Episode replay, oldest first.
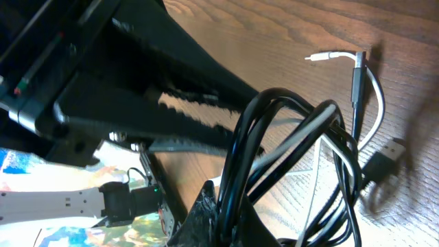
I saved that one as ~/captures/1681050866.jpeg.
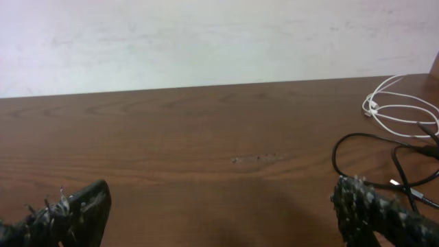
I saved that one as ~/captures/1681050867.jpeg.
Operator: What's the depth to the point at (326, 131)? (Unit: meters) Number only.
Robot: 0.400
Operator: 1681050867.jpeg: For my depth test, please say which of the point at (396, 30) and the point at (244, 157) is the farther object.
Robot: point at (396, 30)
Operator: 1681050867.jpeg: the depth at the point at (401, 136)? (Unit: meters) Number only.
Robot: 0.373
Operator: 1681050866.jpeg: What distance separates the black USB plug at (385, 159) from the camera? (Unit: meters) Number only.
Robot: 0.173
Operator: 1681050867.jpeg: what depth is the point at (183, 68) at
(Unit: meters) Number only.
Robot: 0.595
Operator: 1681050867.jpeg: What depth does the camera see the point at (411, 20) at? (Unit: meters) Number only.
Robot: 0.525
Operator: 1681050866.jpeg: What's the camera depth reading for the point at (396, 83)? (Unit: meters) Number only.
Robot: 0.166
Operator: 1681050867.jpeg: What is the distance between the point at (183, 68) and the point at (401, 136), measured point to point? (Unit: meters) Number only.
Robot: 0.489
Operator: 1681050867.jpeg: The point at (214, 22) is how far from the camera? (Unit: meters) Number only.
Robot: 0.533
